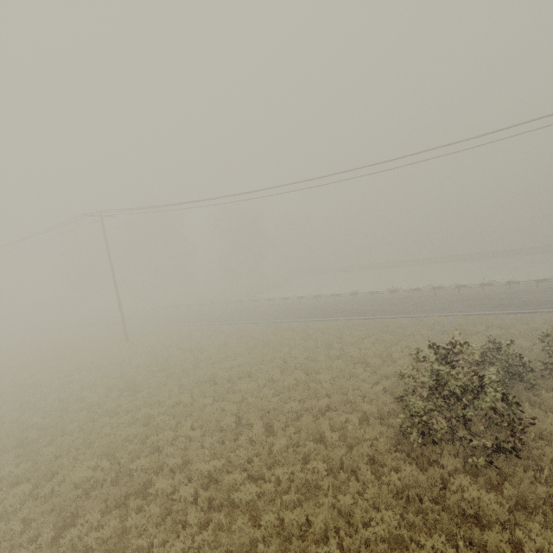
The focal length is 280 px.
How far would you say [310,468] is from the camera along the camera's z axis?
26.7 ft

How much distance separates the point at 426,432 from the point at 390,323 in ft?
36.8

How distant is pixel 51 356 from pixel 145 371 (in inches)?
491

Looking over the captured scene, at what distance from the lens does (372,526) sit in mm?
6680

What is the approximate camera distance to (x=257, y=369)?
15.8 metres

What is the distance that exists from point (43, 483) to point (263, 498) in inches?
300

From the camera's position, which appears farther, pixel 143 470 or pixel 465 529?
pixel 143 470

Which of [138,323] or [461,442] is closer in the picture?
[461,442]

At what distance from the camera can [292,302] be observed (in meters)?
33.5

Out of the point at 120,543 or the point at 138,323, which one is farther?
the point at 138,323

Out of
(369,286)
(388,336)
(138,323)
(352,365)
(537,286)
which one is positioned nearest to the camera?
(352,365)

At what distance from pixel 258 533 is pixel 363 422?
188 inches

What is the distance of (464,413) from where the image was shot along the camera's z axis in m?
7.43

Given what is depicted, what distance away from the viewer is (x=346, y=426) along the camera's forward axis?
10.3 metres

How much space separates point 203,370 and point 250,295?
29204mm

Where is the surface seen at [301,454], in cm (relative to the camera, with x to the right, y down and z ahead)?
(78, 563, 872)

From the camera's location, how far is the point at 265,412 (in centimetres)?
1174

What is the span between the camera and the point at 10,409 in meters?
14.7

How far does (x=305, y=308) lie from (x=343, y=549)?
73.4 ft

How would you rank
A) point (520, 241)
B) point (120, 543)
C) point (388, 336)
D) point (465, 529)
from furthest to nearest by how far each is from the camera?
point (520, 241) > point (388, 336) > point (120, 543) > point (465, 529)

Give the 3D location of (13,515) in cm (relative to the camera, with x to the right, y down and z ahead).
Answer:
(-793, 720, 834)
